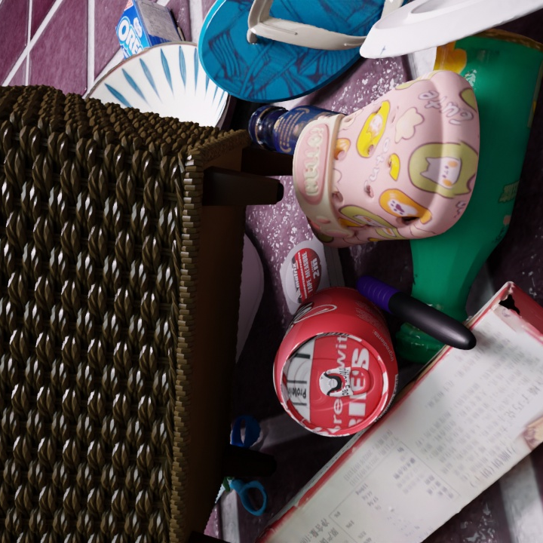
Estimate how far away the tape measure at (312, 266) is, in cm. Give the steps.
Opposite edges: (281, 285), (338, 251)
Actual size across the line of sight: about 5.6 cm
Size in pixels = sqrt((338 - 281)^2 + (285 - 251)^2) = 66 px
Focal length: about 690 px
Depth = focal length * actual size / size in pixels = 690 * 5.6 / 66 = 58.5 cm
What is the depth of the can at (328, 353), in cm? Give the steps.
Opposite edges: (338, 286), (337, 437)
Actual size across the line of sight: about 10.1 cm
Size in pixels = sqrt((338 - 337)^2 + (437 - 286)^2) = 151 px
Depth = focal length * actual size / size in pixels = 690 * 10.1 / 151 = 46.2 cm
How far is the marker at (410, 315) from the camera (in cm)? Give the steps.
Opposite edges: (356, 282), (475, 345)
Actual size across the line of sight: about 8.2 cm
Size in pixels = sqrt((475 - 356)^2 + (345 - 282)^2) = 135 px
Depth = focal length * actual size / size in pixels = 690 * 8.2 / 135 = 41.9 cm
